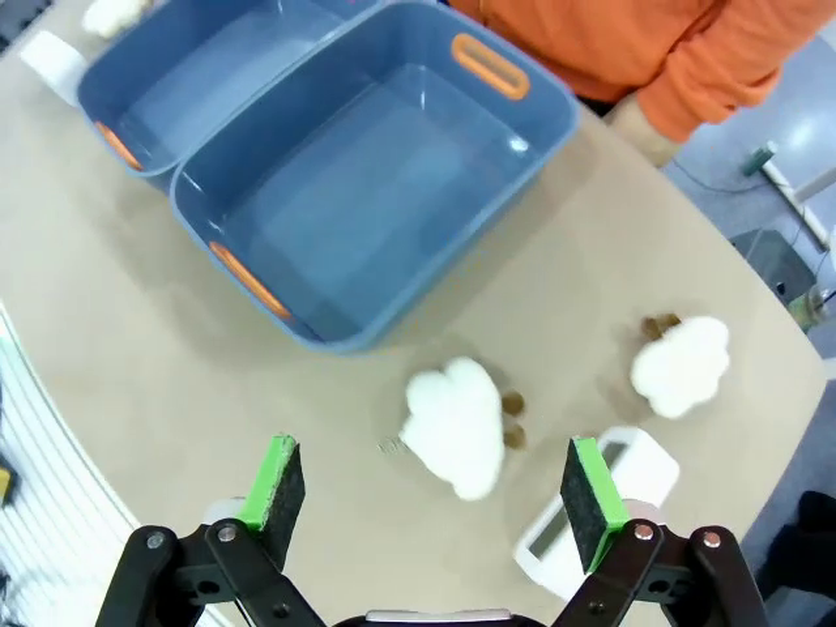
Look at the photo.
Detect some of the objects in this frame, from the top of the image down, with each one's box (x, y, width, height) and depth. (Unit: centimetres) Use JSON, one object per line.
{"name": "blue plastic bin", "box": [171, 0, 408, 351], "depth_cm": 40.1}
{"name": "blue plastic bin", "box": [78, 0, 297, 191], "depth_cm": 42.7}
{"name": "white plush toy", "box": [631, 316, 98, 103], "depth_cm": 35.4}
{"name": "white plush toy", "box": [400, 358, 104, 142], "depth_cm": 33.6}
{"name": "white plastic device", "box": [515, 427, 164, 174], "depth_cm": 30.7}

